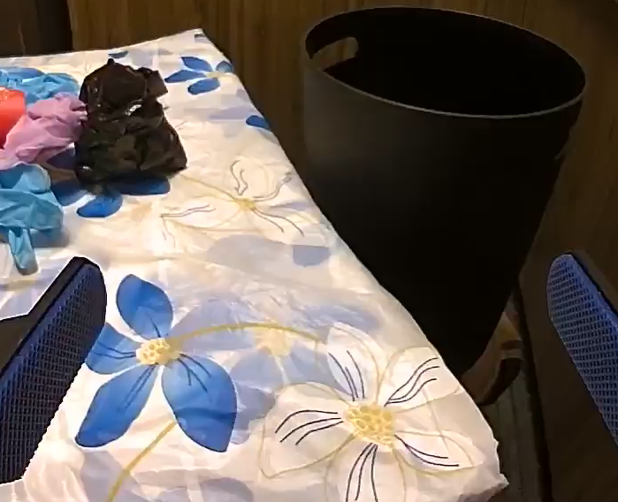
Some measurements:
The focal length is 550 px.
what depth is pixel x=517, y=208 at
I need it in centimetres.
The depth is 36.0 centimetres.
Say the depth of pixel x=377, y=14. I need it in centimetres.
Looks like 45.2 centimetres.
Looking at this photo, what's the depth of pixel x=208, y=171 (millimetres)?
Pixel x=208, y=171 sits about 386 millimetres away.
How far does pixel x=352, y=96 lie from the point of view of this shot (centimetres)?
I'd estimate 32.0 centimetres.
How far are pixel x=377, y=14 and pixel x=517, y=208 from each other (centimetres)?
Looks like 22.5 centimetres.
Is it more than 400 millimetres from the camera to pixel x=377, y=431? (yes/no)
no
